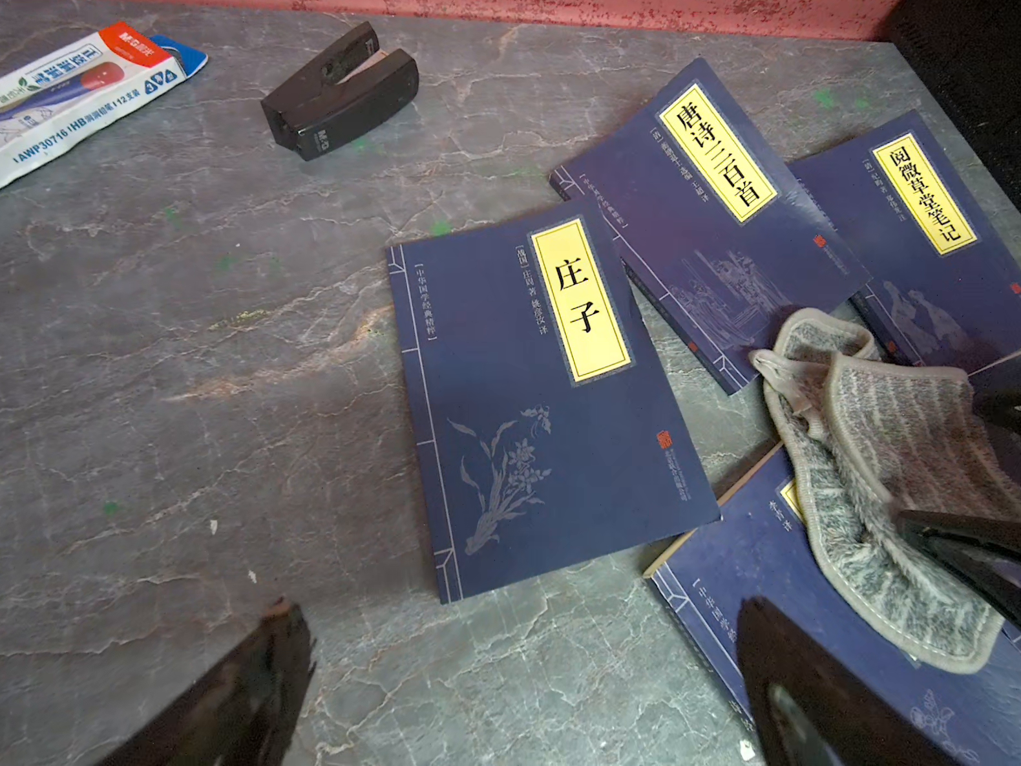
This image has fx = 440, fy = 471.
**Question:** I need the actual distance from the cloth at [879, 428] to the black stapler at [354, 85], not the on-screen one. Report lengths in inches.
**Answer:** I'd say 14.6 inches.

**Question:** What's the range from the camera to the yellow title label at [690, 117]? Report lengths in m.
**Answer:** The camera is 0.305 metres from the yellow title label at [690, 117].

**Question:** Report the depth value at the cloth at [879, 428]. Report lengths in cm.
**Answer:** Roughly 24.1 centimetres from the viewpoint.

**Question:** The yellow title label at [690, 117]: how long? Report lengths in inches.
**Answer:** Around 3.6 inches, longest side.

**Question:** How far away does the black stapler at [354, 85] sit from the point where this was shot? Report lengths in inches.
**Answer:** It's about 11.2 inches away.

